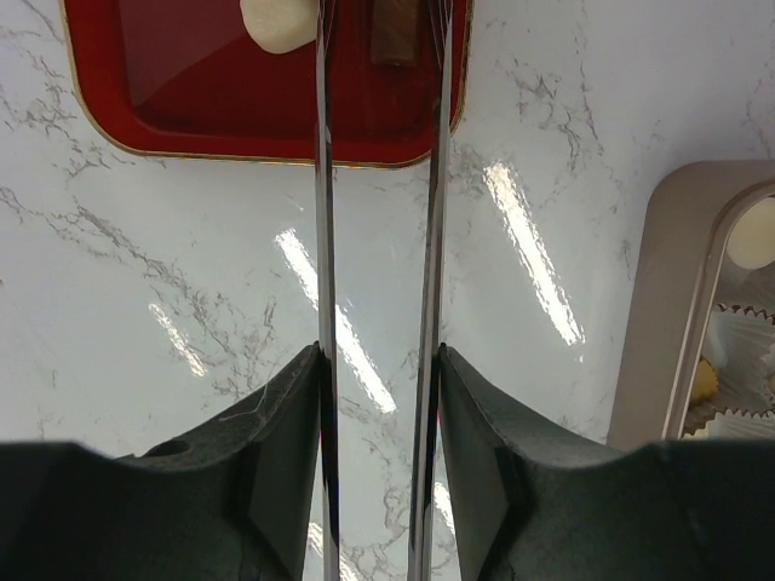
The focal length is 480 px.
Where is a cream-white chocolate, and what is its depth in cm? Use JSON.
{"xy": [281, 24], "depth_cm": 19.1}
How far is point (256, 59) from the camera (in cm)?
21.1
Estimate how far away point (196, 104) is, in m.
0.220
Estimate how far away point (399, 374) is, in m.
0.264
